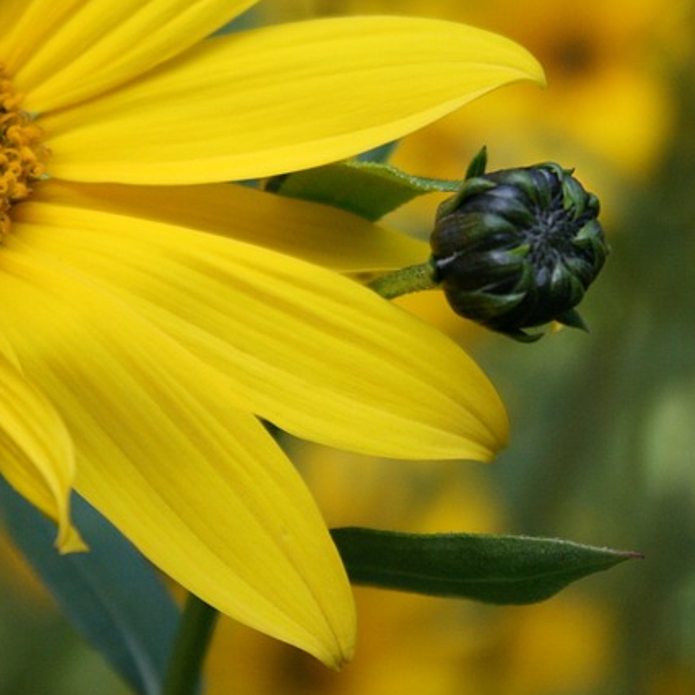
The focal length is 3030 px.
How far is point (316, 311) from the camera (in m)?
0.197
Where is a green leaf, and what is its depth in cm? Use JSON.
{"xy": [469, 563], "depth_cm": 19.1}
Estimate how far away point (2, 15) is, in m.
0.222
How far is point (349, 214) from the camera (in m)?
0.203
